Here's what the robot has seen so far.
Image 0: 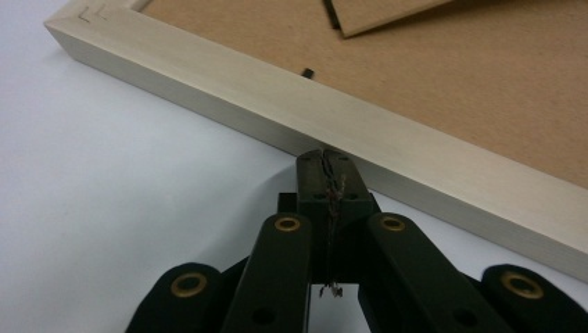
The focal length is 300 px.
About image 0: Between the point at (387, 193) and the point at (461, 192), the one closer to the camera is the point at (461, 192).
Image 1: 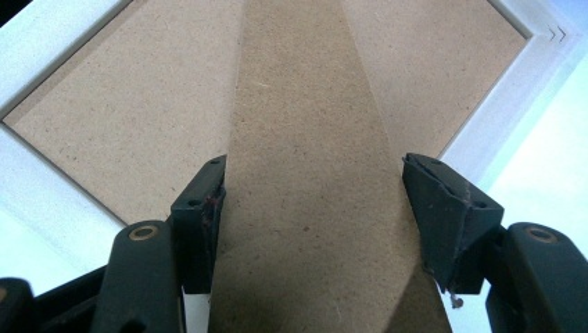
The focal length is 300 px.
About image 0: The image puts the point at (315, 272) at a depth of 80 millimetres.
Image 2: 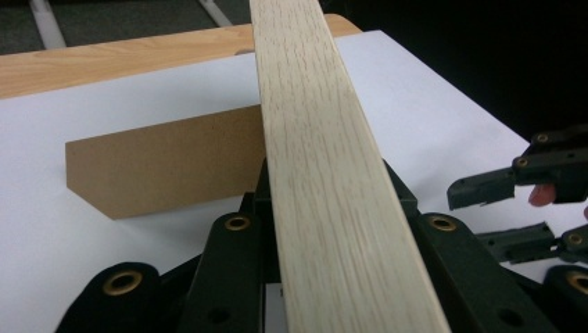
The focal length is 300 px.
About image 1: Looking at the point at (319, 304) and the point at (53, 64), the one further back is the point at (53, 64).
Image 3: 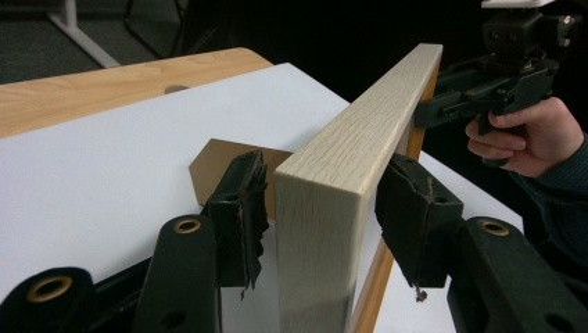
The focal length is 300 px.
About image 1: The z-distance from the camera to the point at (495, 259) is 68 millimetres.
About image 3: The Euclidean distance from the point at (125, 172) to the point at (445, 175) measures 467 millimetres.
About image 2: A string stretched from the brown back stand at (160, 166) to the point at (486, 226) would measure 308 millimetres.
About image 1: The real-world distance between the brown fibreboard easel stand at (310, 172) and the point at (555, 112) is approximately 166 millimetres.
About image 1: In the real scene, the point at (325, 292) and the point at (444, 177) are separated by 44 millimetres, point to point.
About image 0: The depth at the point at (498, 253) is 121 millimetres.
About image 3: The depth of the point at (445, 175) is 501 millimetres.
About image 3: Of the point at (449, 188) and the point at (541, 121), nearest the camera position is the point at (541, 121).
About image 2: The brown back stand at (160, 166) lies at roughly 211 millimetres from the camera.
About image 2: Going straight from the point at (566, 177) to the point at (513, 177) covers 28 millimetres.
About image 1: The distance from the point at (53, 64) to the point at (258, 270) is 169 millimetres.
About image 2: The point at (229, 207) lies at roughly 250 millimetres from the camera.
